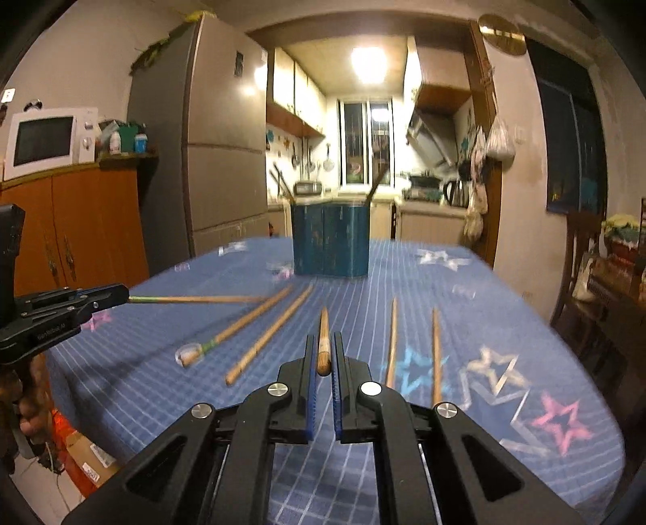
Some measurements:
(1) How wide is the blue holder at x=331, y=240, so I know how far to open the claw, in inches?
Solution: 5.6 inches
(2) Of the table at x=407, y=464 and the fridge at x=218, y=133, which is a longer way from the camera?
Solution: The fridge
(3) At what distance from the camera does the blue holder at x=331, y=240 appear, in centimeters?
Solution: 43.6 centimeters
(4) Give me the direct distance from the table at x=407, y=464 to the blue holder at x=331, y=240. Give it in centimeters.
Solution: 40.6 centimeters
